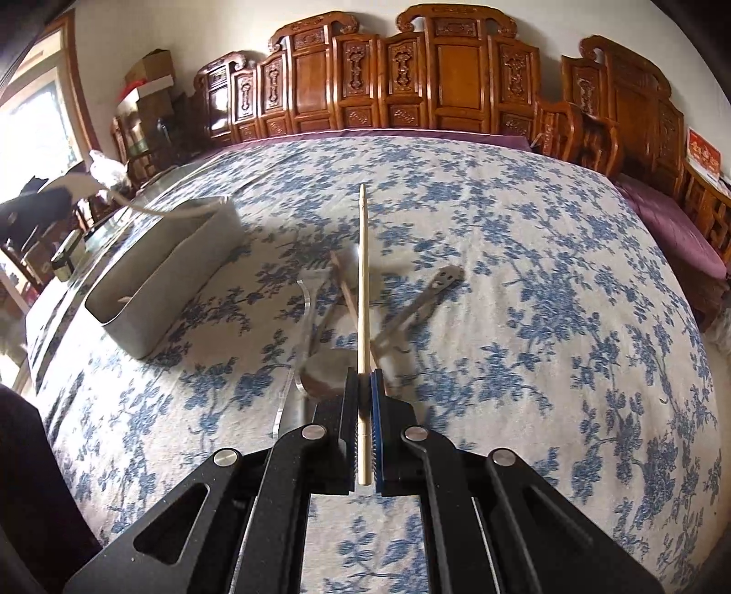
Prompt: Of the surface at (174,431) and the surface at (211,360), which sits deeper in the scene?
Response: the surface at (211,360)

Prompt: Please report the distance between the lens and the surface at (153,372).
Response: 19.7cm

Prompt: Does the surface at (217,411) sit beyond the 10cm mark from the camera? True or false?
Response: true

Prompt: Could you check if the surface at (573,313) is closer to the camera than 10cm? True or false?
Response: false

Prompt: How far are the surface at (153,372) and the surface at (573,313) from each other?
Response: 37.0cm

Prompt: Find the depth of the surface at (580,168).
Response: 41.2cm

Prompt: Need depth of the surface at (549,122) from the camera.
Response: 60.4cm

